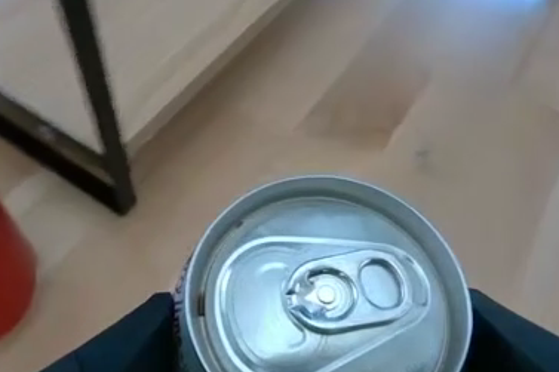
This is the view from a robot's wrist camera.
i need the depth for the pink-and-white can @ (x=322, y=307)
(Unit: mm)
About 87 mm.
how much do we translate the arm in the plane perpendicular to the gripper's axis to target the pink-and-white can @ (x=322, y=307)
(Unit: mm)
Jog 4 mm to the right and 12 mm up.
